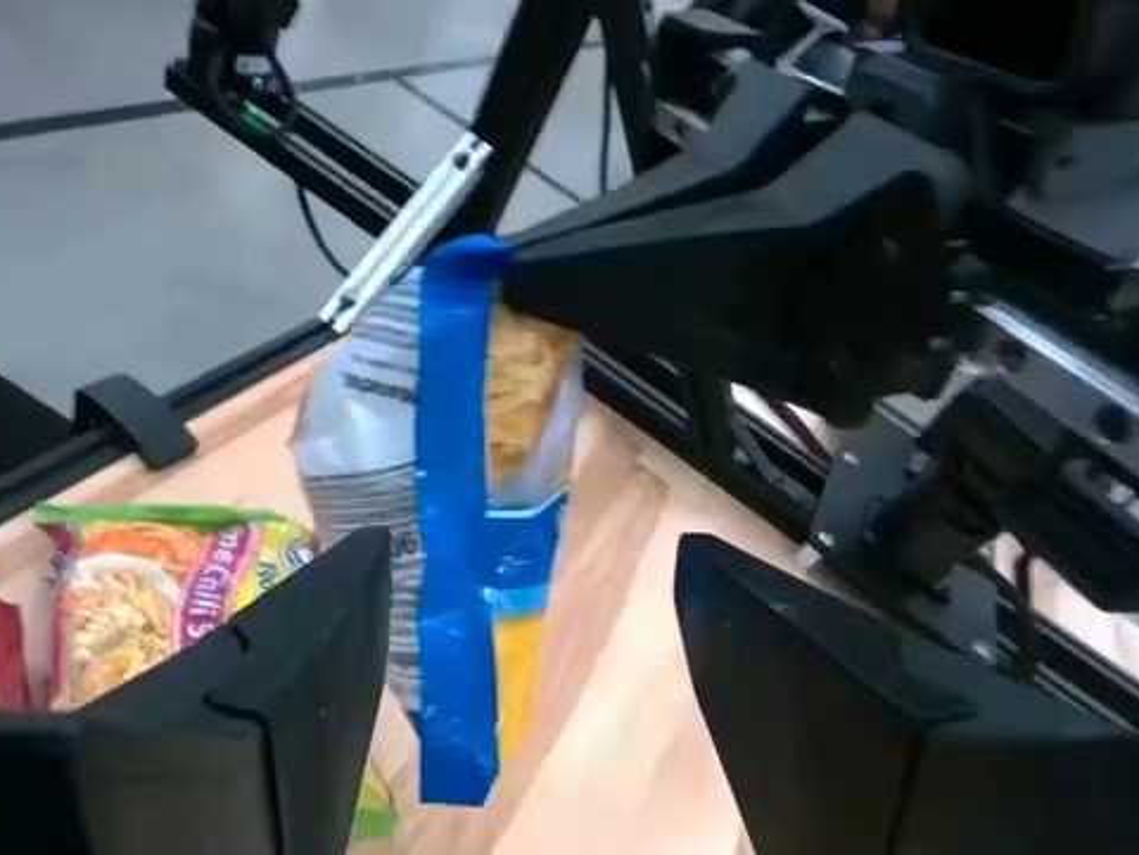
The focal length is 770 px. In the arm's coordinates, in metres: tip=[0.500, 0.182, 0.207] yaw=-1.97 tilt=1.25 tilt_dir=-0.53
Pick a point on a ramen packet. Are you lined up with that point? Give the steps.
Ramen packet: at (447, 381)
Going straight down, the gripper lands at: (428, 723)
Gap right in the picture ≈ -0.012 m (as if seen from straight overhead; perspective puts the point's pixel right of the landing spot)
Gap up in the picture ≈ 0.050 m
Picture right, in the arm's axes = (cos(yaw), sin(yaw)) = (cos(-1.97), sin(-1.97)) = (-0.389, -0.921)
Picture up, in the arm's axes = (-sin(yaw), cos(yaw)) = (0.921, -0.389)
Move = gap right × picture right + gap up × picture up = -0.012 × (-0.389, -0.921) + 0.050 × (0.921, -0.389) = (0.051, -0.008) m
Target = tip + move = (0.500, 0.182) + (0.051, -0.008) = (0.551, 0.174) m
Length of the move = √(0.051² + (-0.008)²) = 0.052 m
Lined up (within 0.02 m)? 0.052 ≥ 0.02, so no
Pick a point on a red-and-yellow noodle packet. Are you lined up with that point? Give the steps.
Red-and-yellow noodle packet: at (162, 568)
Going straight down, the gripper lands at: (428, 723)
Gap right in the picture ≈ -0.065 m
Gap up in the picture ≈ 0.116 m
Picture right, in the arm's axes = (cos(yaw), sin(yaw)) = (cos(-1.97), sin(-1.97)) = (-0.389, -0.921)
Picture up, in the arm's axes = (-sin(yaw), cos(yaw)) = (0.921, -0.389)
Move = gap right × picture right + gap up × picture up = -0.065 × (-0.389, -0.921) + 0.116 × (0.921, -0.389) = (0.132, 0.015) m
Target = tip + move = (0.500, 0.182) + (0.132, 0.015) = (0.632, 0.197) m
Length of the move = √(0.132² + 0.015²) = 0.133 m
Lined up (within 0.02 m)? 0.133 ≥ 0.02, so no
